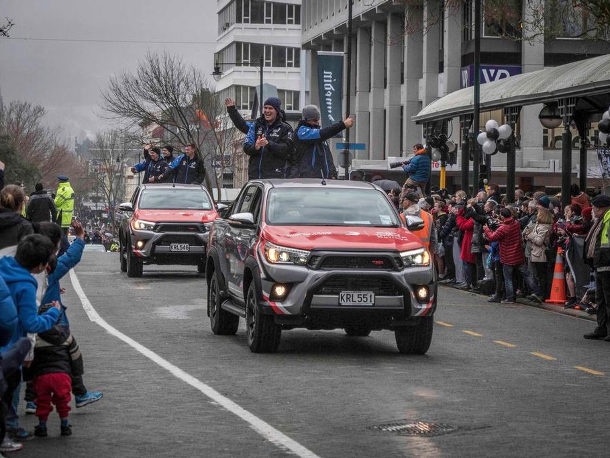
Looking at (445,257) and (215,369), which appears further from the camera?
(445,257)

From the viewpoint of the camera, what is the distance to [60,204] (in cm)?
3254

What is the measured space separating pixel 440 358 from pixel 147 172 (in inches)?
768

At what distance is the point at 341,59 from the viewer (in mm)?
47466

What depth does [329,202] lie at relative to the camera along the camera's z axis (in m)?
14.0

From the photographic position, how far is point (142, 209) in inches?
1007

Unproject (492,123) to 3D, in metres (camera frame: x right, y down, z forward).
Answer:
(4.57, -2.57, 31.84)

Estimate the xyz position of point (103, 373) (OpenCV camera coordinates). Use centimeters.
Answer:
(-182, 130, 1180)

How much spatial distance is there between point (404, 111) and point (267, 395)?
55.2 metres

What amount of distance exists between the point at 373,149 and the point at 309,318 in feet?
191

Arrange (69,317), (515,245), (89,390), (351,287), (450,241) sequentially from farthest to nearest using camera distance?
1. (450,241)
2. (515,245)
3. (69,317)
4. (351,287)
5. (89,390)

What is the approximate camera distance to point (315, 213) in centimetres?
1383

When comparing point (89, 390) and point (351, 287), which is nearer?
point (89, 390)

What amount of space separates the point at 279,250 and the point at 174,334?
279 centimetres

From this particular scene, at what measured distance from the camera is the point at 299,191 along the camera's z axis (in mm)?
14227

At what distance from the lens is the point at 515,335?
53.3 ft

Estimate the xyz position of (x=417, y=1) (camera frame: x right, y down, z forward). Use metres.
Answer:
(3.10, -6.25, 35.84)

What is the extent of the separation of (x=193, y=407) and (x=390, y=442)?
191 centimetres

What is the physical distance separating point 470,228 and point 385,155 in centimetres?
4661

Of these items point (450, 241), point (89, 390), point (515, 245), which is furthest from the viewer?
point (450, 241)

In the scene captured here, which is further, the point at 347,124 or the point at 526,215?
the point at 526,215

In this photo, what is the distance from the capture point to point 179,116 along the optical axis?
77576 millimetres

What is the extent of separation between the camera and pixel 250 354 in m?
13.2
